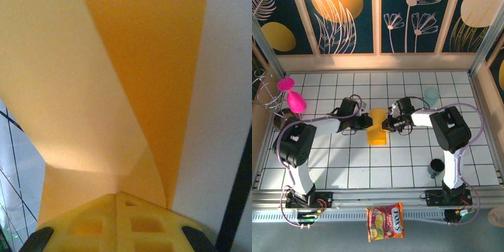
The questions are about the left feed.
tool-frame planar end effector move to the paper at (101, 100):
Left by 0.2 inches, up by 1.8 inches.
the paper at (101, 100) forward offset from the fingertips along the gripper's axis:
0.3 inches.
